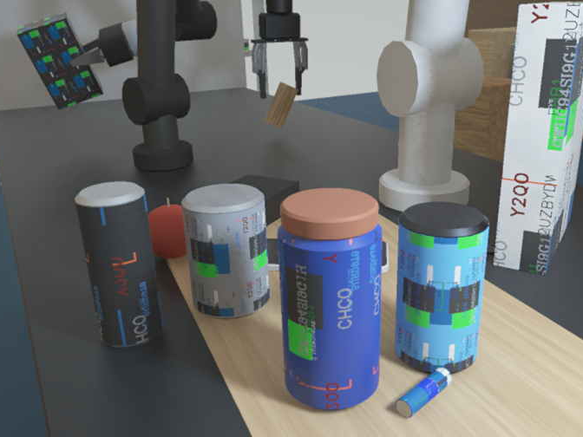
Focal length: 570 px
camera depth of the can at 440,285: 15.8 in
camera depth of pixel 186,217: 19.7 in
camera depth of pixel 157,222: 24.7 in
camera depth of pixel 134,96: 38.1 in
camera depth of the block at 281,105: 47.9 in
